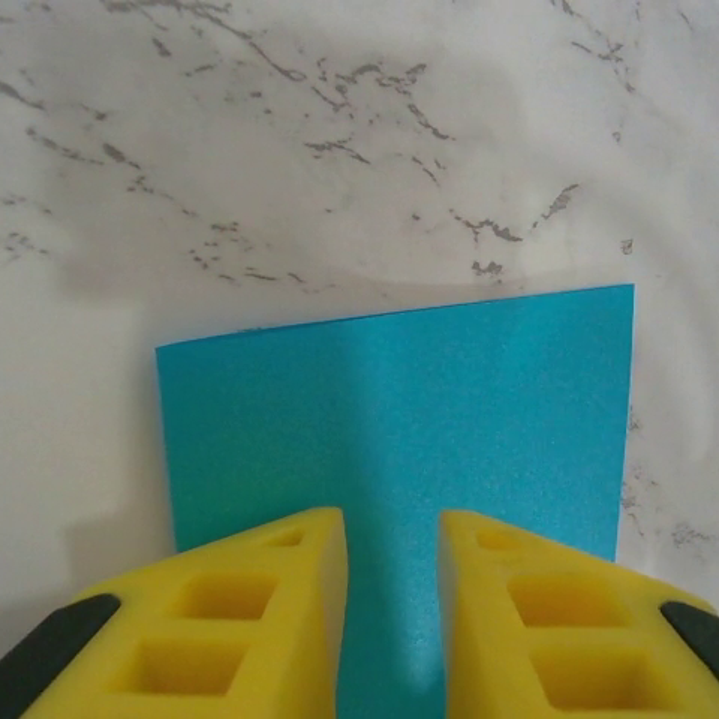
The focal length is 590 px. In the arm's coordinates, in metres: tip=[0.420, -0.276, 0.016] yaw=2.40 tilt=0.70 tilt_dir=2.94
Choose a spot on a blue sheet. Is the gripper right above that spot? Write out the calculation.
Blue sheet: at (487, 408)
Going straight down, the gripper lands at: (380, 533)
Gap right in the image: about 0.022 m
Gap up in the image: about 0.019 m
Image right, in the arm's axes = (cos(yaw), sin(yaw)) = (cos(2.40), sin(2.40)) = (-0.737, 0.675)
Image up, in the arm's axes = (-sin(yaw), cos(yaw)) = (-0.675, -0.737)
Move = gap right * image right + gap up * image up = 0.022 * (-0.737, 0.675) + 0.019 * (-0.675, -0.737) = (-0.029, 0.001) m
Goal = tip + move = (0.420, -0.276) + (-0.029, 0.001) = (0.391, -0.275) m
Length of the move = sqrt((-0.029)^2 + 0.001^2) = 0.029 m
Lined up (within 0.02 m)? 0.029 >= 0.02, so no
